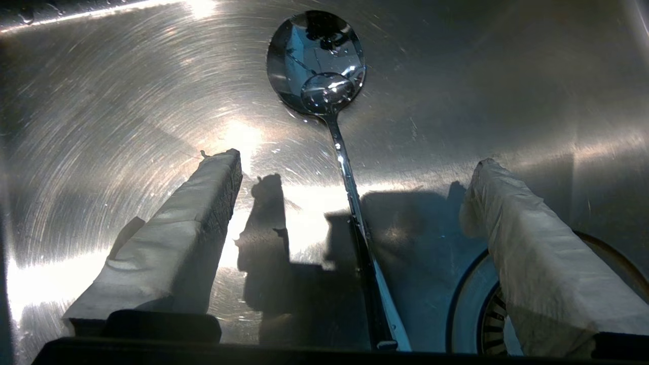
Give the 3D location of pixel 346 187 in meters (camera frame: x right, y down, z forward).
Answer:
(0.011, 0.002, 0.187)

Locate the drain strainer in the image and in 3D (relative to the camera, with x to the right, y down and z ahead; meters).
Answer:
(487, 314), at (0.088, 0.071, 0.177)

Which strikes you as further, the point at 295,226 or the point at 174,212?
the point at 295,226

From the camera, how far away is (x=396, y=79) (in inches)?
7.68

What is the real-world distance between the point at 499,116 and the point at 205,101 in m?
0.175

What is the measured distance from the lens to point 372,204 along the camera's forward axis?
0.187 metres

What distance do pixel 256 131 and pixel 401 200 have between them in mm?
93

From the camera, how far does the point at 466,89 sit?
7.68 inches

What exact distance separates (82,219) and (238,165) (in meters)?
0.114

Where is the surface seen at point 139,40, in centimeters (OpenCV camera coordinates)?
(-11.1, -8.6, 19.1)

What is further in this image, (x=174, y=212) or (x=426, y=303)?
(x=426, y=303)

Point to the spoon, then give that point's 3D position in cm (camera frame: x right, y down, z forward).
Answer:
(316, 61), at (-0.5, -6.5, 17.3)

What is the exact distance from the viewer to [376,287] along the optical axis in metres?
0.180

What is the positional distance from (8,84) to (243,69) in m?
0.129

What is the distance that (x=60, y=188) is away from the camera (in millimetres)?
178

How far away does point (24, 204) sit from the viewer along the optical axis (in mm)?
172

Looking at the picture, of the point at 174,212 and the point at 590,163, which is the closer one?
the point at 174,212

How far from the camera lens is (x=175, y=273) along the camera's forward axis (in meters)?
0.073

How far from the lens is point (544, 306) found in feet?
0.255
